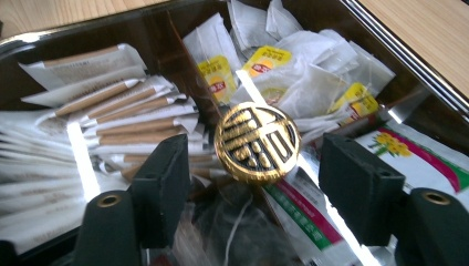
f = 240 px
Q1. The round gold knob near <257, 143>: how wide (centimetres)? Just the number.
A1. 3.1

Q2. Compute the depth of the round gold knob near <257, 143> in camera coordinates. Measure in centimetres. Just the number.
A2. 9.0

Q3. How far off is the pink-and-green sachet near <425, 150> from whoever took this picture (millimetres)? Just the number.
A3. 142

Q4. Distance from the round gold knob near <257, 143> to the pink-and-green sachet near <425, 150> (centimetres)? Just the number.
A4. 11.8

